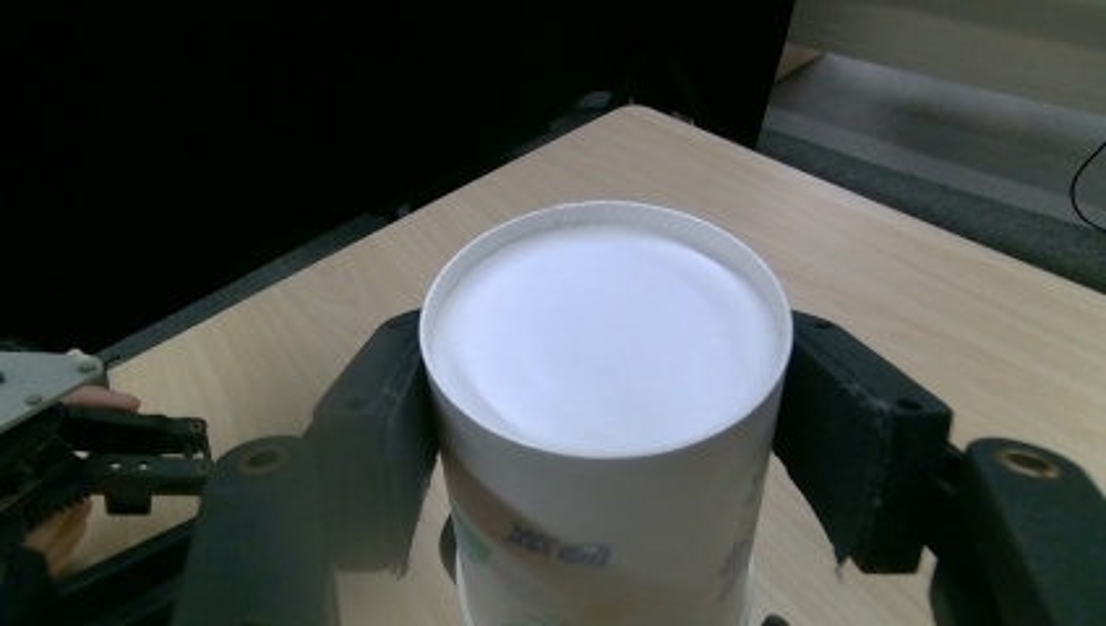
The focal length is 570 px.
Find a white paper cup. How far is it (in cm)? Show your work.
Position in the image: (603, 332)
Edge pixels: (436, 413), (776, 413)
Apparent size = 776 - 436 = 340 px
Physical size ≈ 4.6 cm
Distance from the camera = focal length × physical size / apparent size = 570 × 4.6 / 340 = 7.7 cm
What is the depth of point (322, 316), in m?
0.42
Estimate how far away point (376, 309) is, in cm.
41.7
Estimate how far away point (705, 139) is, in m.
0.52
